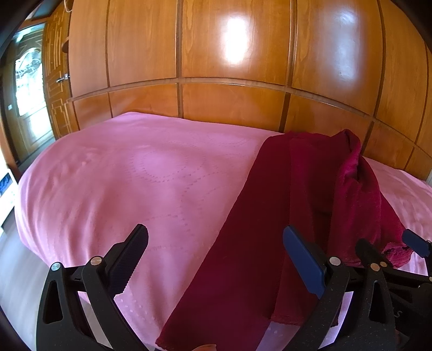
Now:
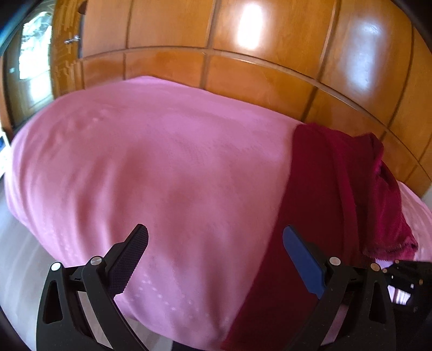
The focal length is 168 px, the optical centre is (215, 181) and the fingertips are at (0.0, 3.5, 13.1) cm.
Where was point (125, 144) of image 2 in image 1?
[103, 185]
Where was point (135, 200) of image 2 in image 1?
[107, 231]
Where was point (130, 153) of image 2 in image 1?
[106, 192]
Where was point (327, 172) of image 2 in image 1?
[284, 184]
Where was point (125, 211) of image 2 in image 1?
[101, 239]
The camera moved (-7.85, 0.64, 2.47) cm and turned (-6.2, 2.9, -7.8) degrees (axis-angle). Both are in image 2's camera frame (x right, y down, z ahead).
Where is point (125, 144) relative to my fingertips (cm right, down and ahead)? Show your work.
Same point in image 1: (103, 185)
Lens distortion: too large to triangulate
Depth ≈ 21.2 cm
Right of the camera ≈ -13.0 cm
Down from the camera ≈ -5.2 cm
Offset = (right, down, depth) - fingertips = (-13.0, -5.2, 21.2) - (0.0, 3.5, 13.1) = (-13.0, -8.7, 8.1) cm
Between the fingers? no
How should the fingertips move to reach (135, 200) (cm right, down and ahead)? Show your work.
Same point in image 1: (107, 231)
Lens distortion: too large to triangulate
Depth ≈ 15.8 cm
Right of the camera ≈ -8.3 cm
Down from the camera ≈ 2.0 cm
Offset = (right, down, depth) - fingertips = (-8.3, 2.0, 15.8) - (0.0, 3.5, 13.1) = (-8.3, -1.5, 2.7) cm
Between the fingers? no
